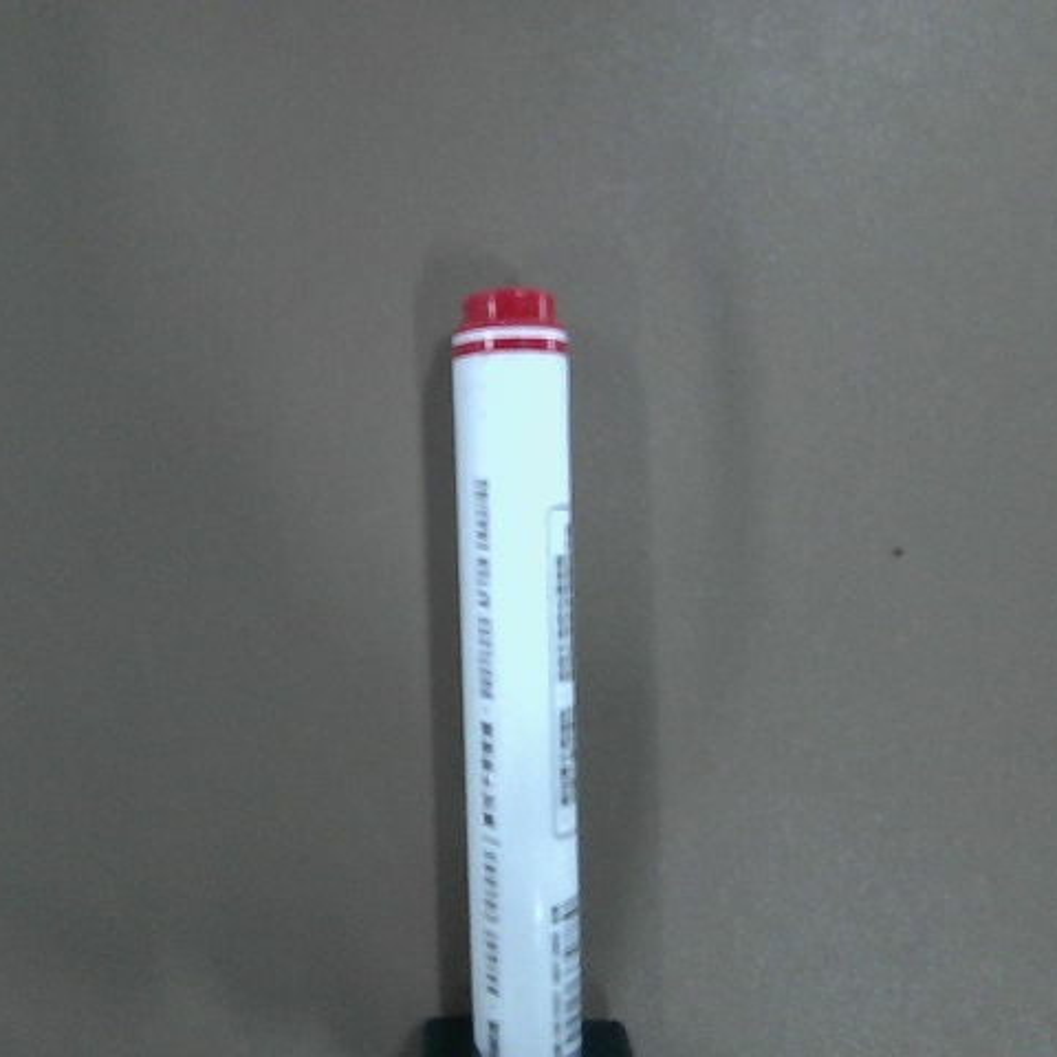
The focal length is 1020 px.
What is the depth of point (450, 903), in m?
0.15
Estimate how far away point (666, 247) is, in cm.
15.2
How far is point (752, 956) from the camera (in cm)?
15.6
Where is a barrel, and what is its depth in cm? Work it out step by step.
Position in the image: (516, 663)
Endpoints: (462, 674), (574, 671)
Apparent size = sqrt((574 - 462)**2 + (674 - 671)**2) = 112 px
True size ~ 1.5 cm
Distance = focal length * true size / apparent size = 1020 * 1.5 / 112 = 13.7 cm
